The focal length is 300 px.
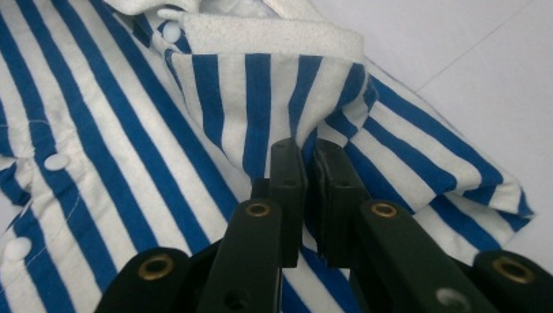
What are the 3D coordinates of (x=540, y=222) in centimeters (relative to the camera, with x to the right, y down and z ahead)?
(10.9, 2.7, 12.0)

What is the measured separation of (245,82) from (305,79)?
0.070ft

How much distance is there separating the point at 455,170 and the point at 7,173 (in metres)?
0.215

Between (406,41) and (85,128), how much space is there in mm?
181

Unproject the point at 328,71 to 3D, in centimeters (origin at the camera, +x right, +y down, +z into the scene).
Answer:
(1.9, -3.0, 10.4)

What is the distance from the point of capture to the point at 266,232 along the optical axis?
0.062 metres

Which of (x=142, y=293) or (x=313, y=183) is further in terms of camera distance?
(x=313, y=183)

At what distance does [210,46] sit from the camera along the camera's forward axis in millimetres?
108

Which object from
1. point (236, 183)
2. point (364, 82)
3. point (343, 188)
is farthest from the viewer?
point (236, 183)

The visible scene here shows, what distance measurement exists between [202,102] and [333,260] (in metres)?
0.073

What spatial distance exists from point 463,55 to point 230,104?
12.9cm

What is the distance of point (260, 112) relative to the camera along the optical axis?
0.357 feet

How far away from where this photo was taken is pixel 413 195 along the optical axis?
111mm

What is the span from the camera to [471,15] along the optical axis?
0.540 feet

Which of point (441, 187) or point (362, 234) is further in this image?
point (441, 187)

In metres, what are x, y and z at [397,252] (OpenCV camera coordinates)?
(0.023, 0.018, 0.056)

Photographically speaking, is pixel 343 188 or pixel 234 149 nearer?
pixel 343 188

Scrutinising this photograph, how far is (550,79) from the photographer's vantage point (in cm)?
14.6

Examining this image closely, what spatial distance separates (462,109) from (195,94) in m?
0.125

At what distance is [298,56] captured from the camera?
0.105m

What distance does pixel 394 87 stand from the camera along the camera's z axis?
15.2 cm

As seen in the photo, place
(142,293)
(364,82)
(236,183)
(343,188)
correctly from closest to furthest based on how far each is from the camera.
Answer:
(142,293)
(343,188)
(364,82)
(236,183)

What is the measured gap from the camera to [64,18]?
0.603 feet
